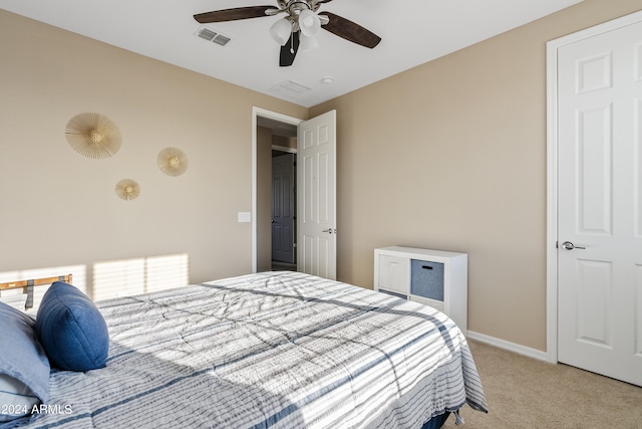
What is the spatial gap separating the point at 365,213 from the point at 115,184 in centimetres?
269

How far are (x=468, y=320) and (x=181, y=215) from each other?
3105mm

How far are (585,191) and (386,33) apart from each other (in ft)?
6.64

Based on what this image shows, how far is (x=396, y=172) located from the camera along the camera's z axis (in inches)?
139

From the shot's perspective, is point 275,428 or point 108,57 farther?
point 108,57

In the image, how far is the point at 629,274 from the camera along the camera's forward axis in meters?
2.11

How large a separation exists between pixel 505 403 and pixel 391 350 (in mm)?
1259

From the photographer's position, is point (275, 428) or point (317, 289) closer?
point (275, 428)

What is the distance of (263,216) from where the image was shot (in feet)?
18.0

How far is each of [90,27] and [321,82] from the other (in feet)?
7.39

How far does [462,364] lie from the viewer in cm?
153

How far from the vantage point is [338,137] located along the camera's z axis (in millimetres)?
4219

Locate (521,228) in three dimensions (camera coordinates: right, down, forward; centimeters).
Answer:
(169, 12, 260)

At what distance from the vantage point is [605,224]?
2.20m

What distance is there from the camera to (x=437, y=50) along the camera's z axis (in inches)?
118

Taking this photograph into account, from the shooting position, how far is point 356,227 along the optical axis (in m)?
3.98

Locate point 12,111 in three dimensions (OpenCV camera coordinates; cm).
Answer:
(-243, -81, 243)

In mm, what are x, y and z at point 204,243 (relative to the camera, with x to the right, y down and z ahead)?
(-1325, 330, 3496)

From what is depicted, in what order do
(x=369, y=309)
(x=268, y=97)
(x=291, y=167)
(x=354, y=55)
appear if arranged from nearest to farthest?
(x=369, y=309) → (x=354, y=55) → (x=268, y=97) → (x=291, y=167)

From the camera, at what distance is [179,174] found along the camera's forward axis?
3.32 metres

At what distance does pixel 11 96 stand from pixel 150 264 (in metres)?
1.73

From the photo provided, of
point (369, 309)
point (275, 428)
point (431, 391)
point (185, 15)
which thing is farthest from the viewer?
point (185, 15)

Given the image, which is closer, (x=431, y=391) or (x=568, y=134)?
(x=431, y=391)
